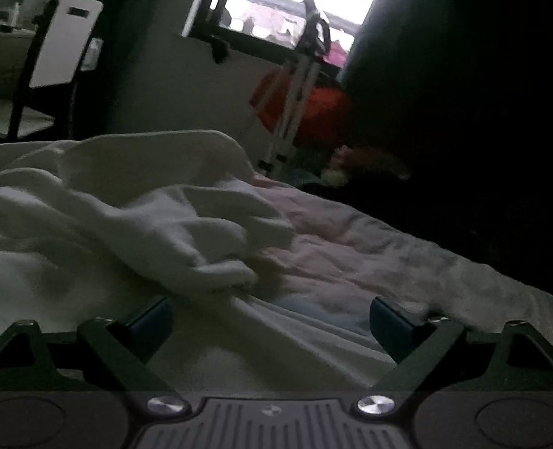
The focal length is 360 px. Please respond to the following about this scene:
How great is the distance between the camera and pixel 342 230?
0.63 m

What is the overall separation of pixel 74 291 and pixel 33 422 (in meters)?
0.24

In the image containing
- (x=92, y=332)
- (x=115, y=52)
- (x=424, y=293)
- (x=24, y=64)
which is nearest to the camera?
(x=92, y=332)

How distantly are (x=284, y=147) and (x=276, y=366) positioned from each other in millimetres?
1177

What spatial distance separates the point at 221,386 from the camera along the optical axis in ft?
0.81

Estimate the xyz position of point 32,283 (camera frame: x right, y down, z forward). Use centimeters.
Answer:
(-19.2, 4.8, 23.0)

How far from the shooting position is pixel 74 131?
1630 mm

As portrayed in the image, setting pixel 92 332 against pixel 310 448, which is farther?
pixel 92 332

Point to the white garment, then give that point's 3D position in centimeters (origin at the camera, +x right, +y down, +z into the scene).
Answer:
[134, 225], at (-11.9, 0.2, 28.3)

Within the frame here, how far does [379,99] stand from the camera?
1.47 meters

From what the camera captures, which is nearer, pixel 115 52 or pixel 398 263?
pixel 398 263

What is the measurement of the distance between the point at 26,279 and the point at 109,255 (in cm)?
8.6

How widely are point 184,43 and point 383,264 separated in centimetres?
154.7

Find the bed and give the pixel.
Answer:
(391, 259)

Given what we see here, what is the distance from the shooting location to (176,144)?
39.9 centimetres

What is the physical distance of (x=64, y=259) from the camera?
0.27 m

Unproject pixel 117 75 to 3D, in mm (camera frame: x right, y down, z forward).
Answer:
(-836, -778, 1624)

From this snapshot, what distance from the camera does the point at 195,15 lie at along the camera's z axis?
1568 mm

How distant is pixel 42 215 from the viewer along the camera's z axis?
0.30 metres

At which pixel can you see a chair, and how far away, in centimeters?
(61,52), 104.4 centimeters
